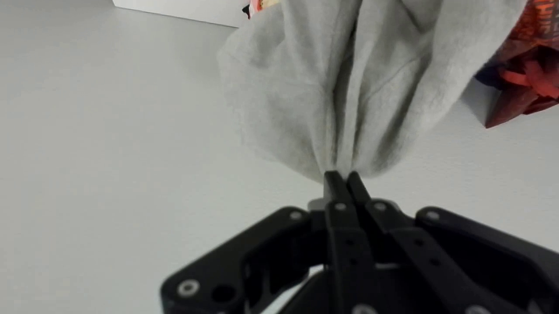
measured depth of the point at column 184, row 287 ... 8.5 cm.
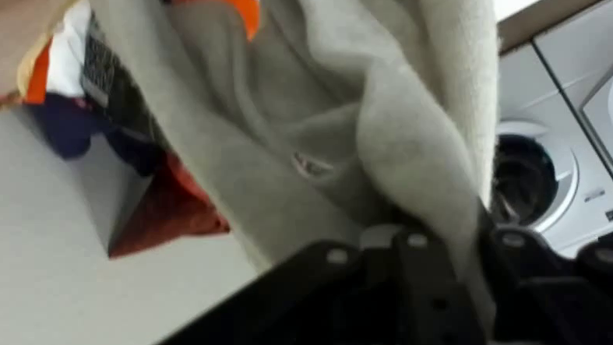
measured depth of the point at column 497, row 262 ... 12.2 cm.
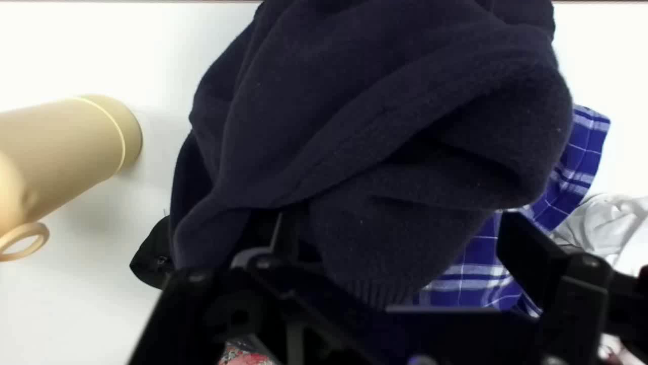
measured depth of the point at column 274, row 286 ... 10.2 cm.
